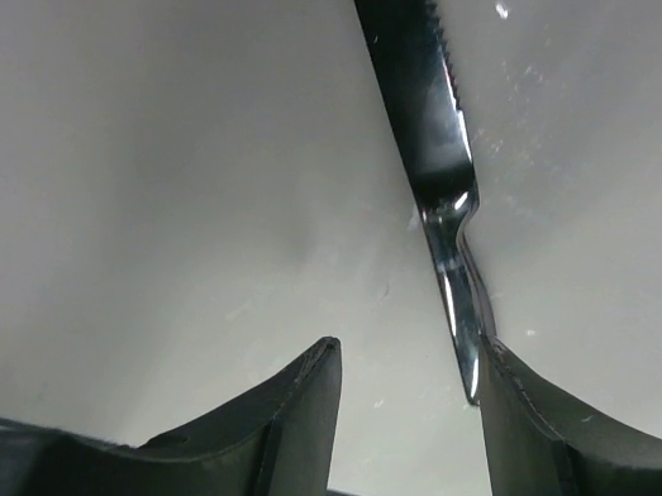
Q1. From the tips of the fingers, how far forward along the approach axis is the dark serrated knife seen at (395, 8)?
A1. 4.7 centimeters

